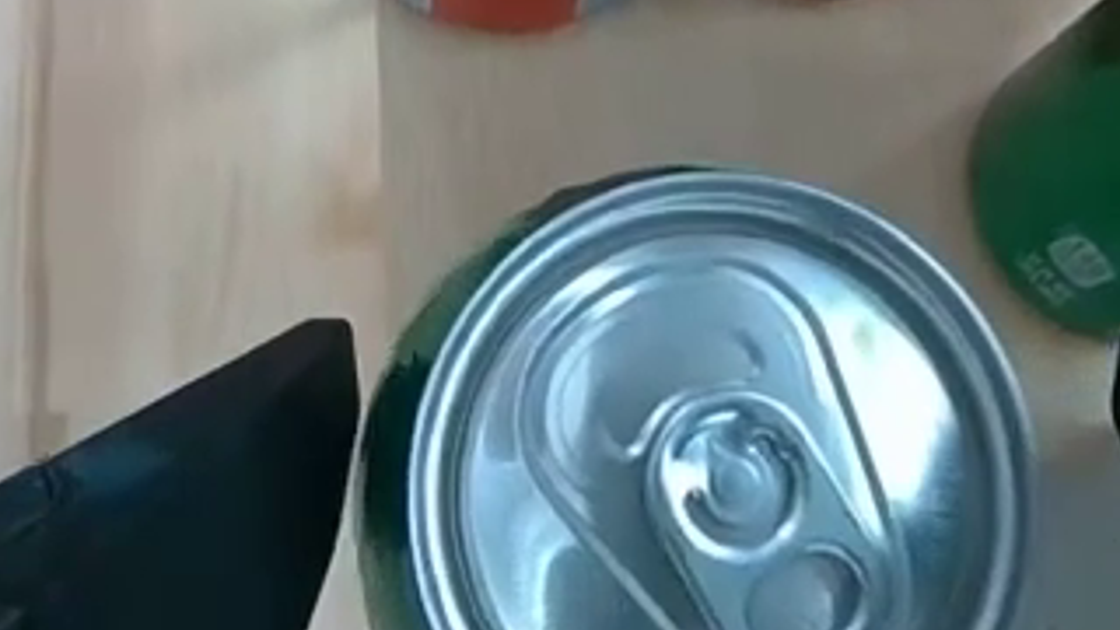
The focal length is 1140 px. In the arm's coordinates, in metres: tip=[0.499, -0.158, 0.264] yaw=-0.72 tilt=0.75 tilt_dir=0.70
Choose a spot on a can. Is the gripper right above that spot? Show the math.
Can: at (719, 484)
Spot straight below the gripper: (768, 379)
Offset right in the picture ~ -0.007 m
Offset up in the picture ~ -0.012 m
Picture right, in the arm's axes = (cos(yaw), sin(yaw)) = (cos(-0.72), sin(-0.72)) = (0.752, -0.659)
Picture up, in the arm's axes = (-sin(yaw), cos(yaw)) = (0.659, 0.752)
Move = offset right * picture right + offset up * picture up = -0.007 * (0.752, -0.659) + (-0.012) * (0.659, 0.752) = (-0.013, -0.004) m
New position = tip + move = (0.499, -0.158) + (-0.013, -0.004) = (0.486, -0.162) m
Length of the move = sqrt((-0.013)**2 + (-0.004)**2) = 0.014 m
Lined up (within 0.02 m)? 0.014 < 0.02, so yes
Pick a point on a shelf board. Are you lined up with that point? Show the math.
Shelf board: at (701, 99)
Spot straight below the gripper: (768, 379)
Offset right in the picture ~ 0.012 m (as if seen from straight overhead; perspective puts the point's pixel left of the landing spot)
Offset up in the picture ~ 0.080 m
Picture right, in the arm's axes = (cos(yaw), sin(yaw)) = (cos(-0.72), sin(-0.72)) = (0.752, -0.659)
Picture up, in the arm's axes = (-sin(yaw), cos(yaw)) = (0.659, 0.752)
Move = offset right * picture right + offset up * picture up = 0.012 * (0.752, -0.659) + 0.080 * (0.659, 0.752) = (0.062, 0.052) m
New position = tip + move = (0.499, -0.158) + (0.062, 0.052) = (0.561, -0.106) m
Length of the move = sqrt(0.062**2 + 0.052**2) = 0.081 m
Lined up (within 0.02 m)? 0.081 >= 0.02, so no
